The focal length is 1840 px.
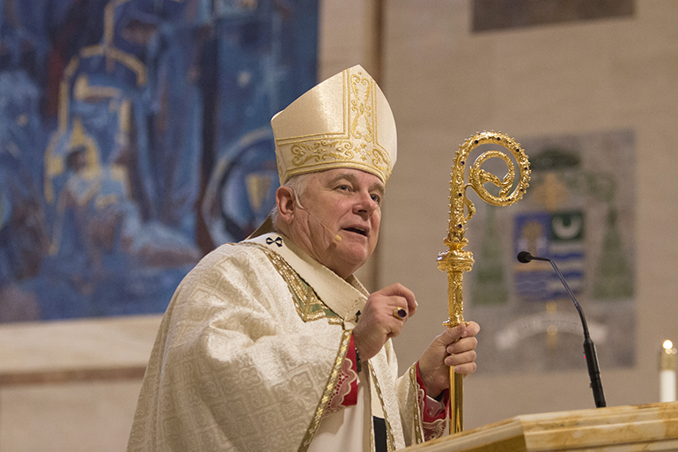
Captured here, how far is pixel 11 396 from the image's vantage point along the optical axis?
15.3m

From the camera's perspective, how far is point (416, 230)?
14.1m

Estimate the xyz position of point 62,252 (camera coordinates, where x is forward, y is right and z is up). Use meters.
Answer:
(16.19, -2.43, -0.23)

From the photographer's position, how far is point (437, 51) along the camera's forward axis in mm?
14633

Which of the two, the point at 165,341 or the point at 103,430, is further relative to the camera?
the point at 103,430

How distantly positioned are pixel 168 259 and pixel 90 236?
874 millimetres

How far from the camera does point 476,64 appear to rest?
14.4m

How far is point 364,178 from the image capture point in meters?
6.80

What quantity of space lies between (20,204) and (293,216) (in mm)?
10214

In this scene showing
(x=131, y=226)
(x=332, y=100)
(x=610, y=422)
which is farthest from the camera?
(x=131, y=226)

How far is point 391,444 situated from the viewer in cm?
626

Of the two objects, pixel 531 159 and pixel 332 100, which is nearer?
pixel 332 100

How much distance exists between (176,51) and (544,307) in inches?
181

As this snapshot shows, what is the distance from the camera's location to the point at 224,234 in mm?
15250

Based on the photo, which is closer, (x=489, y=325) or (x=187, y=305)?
(x=187, y=305)

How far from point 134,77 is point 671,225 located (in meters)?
5.55

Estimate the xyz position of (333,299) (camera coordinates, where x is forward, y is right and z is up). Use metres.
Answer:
(6.52, -0.02, -0.26)

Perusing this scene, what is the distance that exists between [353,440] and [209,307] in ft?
2.06

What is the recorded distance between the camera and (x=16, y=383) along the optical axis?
15.3m

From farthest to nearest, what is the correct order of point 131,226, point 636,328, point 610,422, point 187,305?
point 131,226, point 636,328, point 187,305, point 610,422

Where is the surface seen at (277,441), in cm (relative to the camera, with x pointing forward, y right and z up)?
(535, -18, -63)

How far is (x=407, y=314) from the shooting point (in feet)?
18.2

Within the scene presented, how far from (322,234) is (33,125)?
34.8 ft
